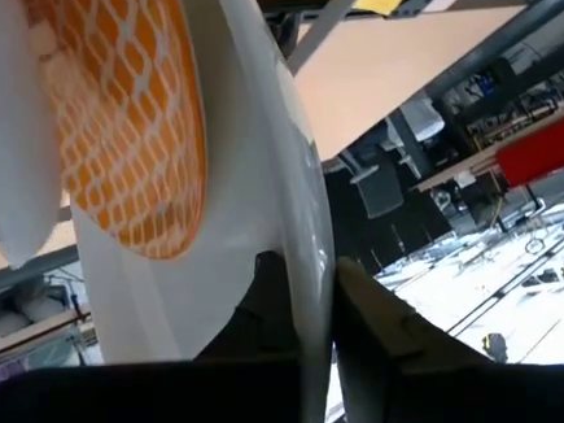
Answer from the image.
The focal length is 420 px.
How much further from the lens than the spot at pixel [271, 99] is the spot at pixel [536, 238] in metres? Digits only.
4.47
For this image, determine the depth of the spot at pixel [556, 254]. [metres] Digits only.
4.36
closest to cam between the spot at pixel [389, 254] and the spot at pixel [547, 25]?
spot at pixel [547, 25]
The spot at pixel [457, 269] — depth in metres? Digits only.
4.49
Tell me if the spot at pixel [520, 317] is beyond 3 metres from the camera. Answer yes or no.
yes
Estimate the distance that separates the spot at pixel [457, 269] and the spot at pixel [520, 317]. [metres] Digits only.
0.75
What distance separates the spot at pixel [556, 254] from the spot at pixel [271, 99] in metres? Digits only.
5.19
